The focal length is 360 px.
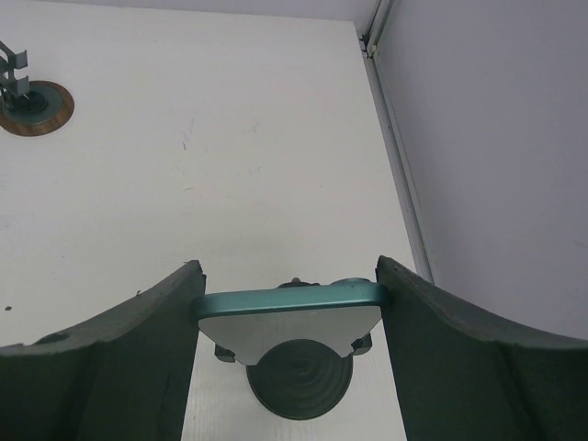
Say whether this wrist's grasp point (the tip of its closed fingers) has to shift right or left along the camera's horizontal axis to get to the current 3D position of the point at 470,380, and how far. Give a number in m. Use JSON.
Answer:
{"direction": "right", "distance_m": 0.036}

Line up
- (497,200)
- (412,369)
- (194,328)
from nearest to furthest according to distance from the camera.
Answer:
(412,369)
(194,328)
(497,200)

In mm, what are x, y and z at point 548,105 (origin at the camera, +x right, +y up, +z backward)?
(233, 110, -326)

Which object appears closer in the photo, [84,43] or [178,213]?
[178,213]

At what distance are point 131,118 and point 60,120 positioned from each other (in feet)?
0.293

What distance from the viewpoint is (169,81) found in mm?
534

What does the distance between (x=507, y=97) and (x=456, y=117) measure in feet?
0.283

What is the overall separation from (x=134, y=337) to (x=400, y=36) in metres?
0.652

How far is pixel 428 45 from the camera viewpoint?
1.687 ft

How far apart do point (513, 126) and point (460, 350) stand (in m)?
0.372

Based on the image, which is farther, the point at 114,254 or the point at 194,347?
the point at 114,254

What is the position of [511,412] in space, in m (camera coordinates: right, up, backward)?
(0.037, -0.032, -0.061)

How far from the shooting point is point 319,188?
1.599 feet

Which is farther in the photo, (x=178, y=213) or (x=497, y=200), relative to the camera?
(x=178, y=213)

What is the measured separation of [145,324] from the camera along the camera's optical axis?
0.089m

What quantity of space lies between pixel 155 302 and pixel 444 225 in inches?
18.16

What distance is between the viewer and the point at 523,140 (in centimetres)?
35.5

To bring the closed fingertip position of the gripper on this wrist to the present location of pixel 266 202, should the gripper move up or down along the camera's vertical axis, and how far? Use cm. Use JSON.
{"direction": "up", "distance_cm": 4.7}

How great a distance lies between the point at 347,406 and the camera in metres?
0.375

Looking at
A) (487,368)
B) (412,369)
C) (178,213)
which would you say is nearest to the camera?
(487,368)

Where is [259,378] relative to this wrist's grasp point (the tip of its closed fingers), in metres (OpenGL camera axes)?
(-0.035, -0.138, -0.215)

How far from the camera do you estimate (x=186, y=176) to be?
18.44 inches

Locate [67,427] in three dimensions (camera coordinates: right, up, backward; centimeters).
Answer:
(-4.0, -3.6, -6.3)

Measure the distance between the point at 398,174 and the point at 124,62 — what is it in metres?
0.451

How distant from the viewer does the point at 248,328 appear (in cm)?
13.7

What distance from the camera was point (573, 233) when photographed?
1.005 ft

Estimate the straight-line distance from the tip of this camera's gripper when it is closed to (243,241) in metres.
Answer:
0.298
